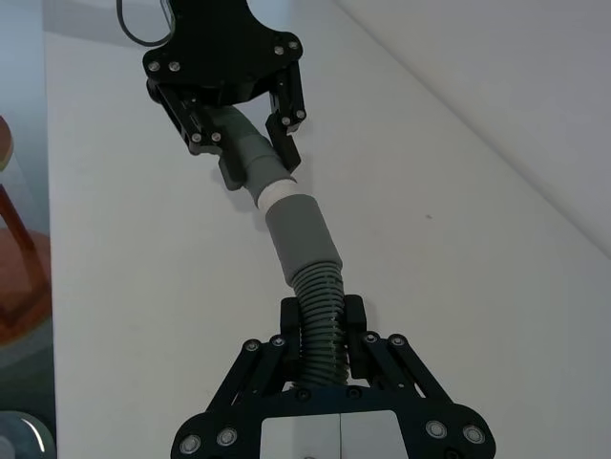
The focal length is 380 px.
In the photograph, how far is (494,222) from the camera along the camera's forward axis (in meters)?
0.352

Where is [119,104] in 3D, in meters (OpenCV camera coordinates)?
(-0.189, -0.126, 0.376)

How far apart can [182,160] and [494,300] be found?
29.5cm

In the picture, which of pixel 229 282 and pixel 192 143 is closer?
pixel 192 143

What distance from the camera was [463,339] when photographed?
0.277m

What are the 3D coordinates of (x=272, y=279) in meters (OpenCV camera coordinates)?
(-0.026, 0.038, 0.283)

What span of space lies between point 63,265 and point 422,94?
0.440m

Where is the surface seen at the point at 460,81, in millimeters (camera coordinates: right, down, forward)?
(209, -201, 508)

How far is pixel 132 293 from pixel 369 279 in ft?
0.572

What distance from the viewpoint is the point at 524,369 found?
27.0 cm

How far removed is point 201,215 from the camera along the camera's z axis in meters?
0.307

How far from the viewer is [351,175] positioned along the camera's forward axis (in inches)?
14.60

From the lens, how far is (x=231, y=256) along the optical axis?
0.946ft

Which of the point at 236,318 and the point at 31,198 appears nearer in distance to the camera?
the point at 236,318

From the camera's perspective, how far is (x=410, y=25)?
21.60 inches

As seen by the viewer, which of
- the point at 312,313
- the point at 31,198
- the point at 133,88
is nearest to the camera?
the point at 312,313

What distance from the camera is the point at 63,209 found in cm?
28.4

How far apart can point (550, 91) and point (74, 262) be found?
1.612 ft

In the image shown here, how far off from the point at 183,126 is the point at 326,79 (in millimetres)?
334

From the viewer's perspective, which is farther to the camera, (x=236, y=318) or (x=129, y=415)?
(x=236, y=318)

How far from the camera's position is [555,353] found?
0.281 metres

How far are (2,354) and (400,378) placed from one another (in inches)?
42.29

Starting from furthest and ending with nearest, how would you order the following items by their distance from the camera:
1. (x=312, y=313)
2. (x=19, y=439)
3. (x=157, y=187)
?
1. (x=19, y=439)
2. (x=157, y=187)
3. (x=312, y=313)
